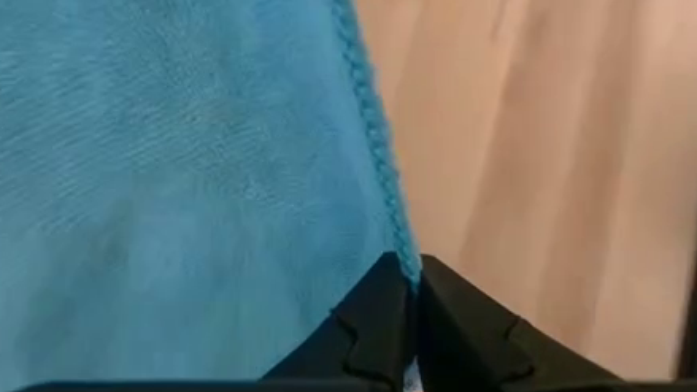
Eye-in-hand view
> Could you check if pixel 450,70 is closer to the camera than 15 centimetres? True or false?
False.
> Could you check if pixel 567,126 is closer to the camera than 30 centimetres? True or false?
True.
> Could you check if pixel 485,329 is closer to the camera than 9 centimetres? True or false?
True.
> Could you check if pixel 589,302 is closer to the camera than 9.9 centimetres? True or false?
False.
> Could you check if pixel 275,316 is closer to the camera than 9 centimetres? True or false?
False.
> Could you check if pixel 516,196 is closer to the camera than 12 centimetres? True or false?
False.
